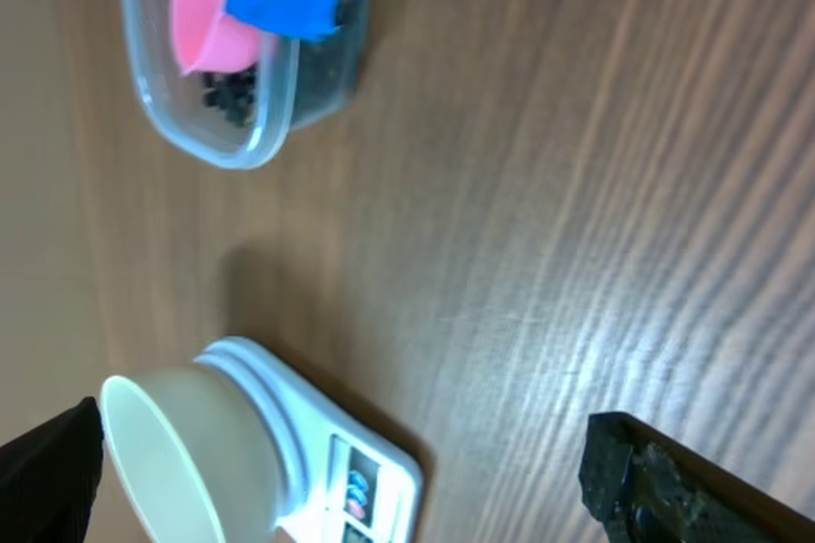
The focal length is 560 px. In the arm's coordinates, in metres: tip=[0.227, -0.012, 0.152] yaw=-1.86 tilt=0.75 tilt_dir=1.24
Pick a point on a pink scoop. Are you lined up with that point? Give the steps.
Pink scoop: pixel (216, 43)
Where the gripper would land, going straight down: (655, 200)
Offset right in the picture: about -0.175 m
Offset up in the picture: about 0.049 m
Picture right, in the arm's axes = (cos(yaw), sin(yaw)) = (cos(-1.86), sin(-1.86)) = (-0.285, -0.958)
Picture up, in the arm's axes = (-sin(yaw), cos(yaw)) = (0.958, -0.285)
Move = offset right * picture right + offset up * picture up = -0.175 * (-0.285, -0.958) + 0.049 * (0.958, -0.285) = (0.097, 0.154) m
New position = tip + move = (0.227, -0.012) + (0.097, 0.154) = (0.324, 0.142) m
Distance to move = sqrt(0.097^2 + 0.154^2) = 0.182 m
Lined up (within 0.02 m)? 0.182 >= 0.02, so no
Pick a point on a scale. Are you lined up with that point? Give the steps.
Scale: pixel (350, 493)
Where the gripper would land, going straight down: (655, 200)
Offset right in the picture: about -0.135 m
Offset up in the picture: about -0.235 m
Picture right, in the arm's axes = (cos(yaw), sin(yaw)) = (cos(-1.86), sin(-1.86)) = (-0.285, -0.958)
Picture up, in the arm's axes = (-sin(yaw), cos(yaw)) = (0.958, -0.285)
Move = offset right * picture right + offset up * picture up = -0.135 * (-0.285, -0.958) + (-0.235) * (0.958, -0.285) = (-0.187, 0.196) m
New position = tip + move = (0.227, -0.012) + (-0.187, 0.196) = (0.040, 0.184) m
Distance to move = sqrt((-0.187)^2 + 0.196^2) = 0.271 m
Lined up (within 0.02 m)? 0.271 >= 0.02, so no
